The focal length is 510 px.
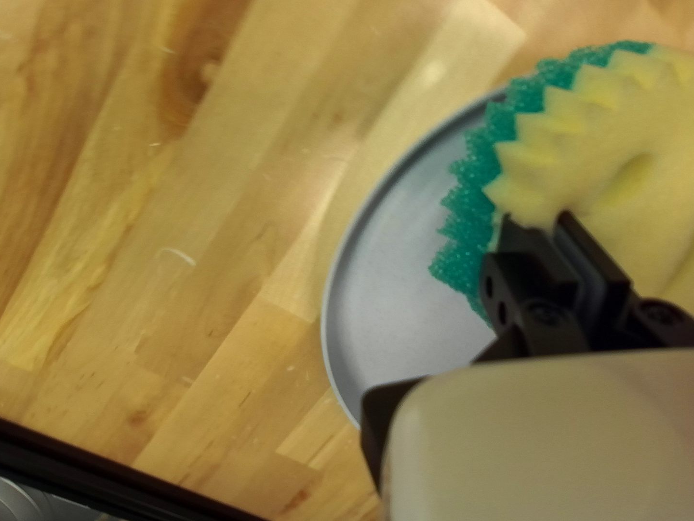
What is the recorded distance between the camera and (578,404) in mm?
73

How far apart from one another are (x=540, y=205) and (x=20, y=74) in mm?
213

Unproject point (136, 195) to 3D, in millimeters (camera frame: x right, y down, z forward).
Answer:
(-101, -31, 241)

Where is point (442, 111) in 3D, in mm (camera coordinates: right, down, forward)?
(44, -69, 239)

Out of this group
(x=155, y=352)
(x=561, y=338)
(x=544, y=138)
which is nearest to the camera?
(x=561, y=338)

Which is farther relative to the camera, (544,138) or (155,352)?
(155,352)

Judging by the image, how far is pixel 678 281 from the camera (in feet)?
0.566

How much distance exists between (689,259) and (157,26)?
0.711ft

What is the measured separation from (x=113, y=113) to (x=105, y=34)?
32mm

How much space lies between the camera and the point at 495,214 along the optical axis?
0.500 feet

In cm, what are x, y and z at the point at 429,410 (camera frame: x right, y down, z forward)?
(1.2, 2.1, 7.4)

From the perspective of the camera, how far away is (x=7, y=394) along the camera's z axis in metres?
0.285

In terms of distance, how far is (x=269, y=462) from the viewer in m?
0.333

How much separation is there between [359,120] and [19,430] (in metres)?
0.263

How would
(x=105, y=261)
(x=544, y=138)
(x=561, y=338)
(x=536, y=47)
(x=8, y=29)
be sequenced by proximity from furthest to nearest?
(x=105, y=261), (x=536, y=47), (x=8, y=29), (x=544, y=138), (x=561, y=338)

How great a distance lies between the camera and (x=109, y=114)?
22.3cm

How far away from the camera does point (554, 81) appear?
15.2 centimetres

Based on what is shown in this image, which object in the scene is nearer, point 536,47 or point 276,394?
point 536,47

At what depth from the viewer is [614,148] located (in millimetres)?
145

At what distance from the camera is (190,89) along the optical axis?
0.729 ft

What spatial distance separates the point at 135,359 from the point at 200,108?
14.6 cm

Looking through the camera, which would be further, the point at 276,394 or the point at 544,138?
the point at 276,394
